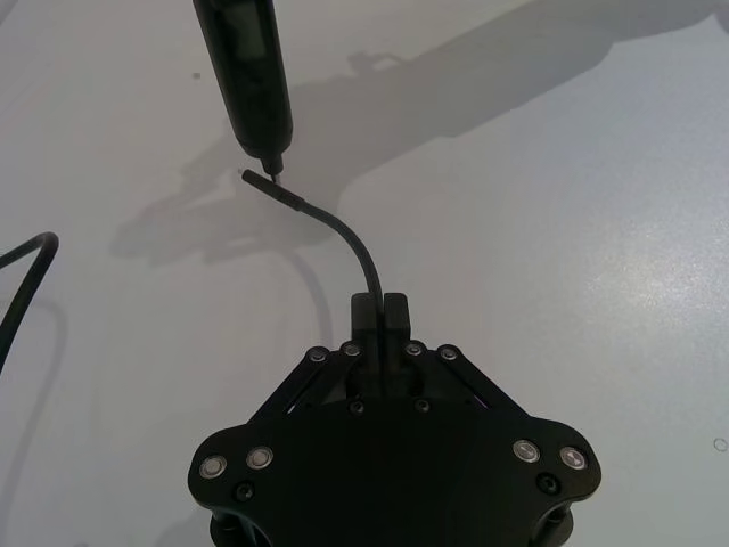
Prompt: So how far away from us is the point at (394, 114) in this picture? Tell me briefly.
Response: Around 32.3 centimeters.

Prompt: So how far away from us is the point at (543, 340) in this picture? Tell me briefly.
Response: Around 23.9 centimeters.

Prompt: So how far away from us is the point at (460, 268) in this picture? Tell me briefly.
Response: Around 26.5 centimeters.

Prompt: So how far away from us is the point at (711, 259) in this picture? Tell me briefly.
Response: Around 25.4 centimeters.

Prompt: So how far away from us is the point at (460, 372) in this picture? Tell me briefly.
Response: Around 14.0 centimeters.

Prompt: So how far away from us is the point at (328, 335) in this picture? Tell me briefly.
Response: Around 25.5 centimeters.

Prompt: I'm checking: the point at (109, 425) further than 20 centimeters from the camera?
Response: yes

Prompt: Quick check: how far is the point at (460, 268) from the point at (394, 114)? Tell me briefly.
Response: It's about 13.1 centimeters.

